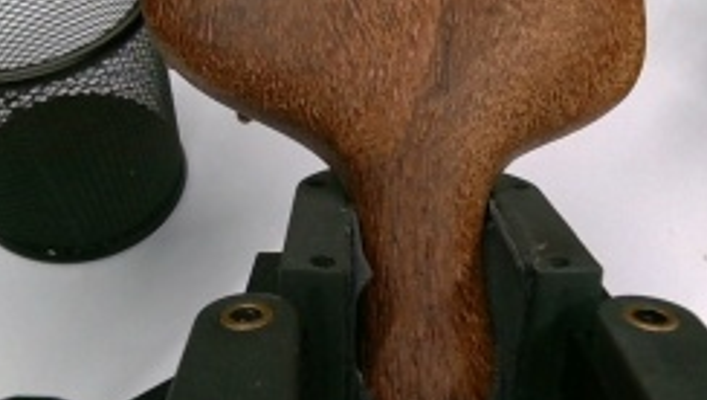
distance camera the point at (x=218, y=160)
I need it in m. 0.272
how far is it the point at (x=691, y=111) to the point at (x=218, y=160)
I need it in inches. 9.6
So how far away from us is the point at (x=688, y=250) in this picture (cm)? 27.4
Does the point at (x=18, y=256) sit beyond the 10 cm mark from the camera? yes
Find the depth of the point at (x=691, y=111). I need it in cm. 32.6
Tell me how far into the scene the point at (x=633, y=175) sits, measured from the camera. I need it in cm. 29.6
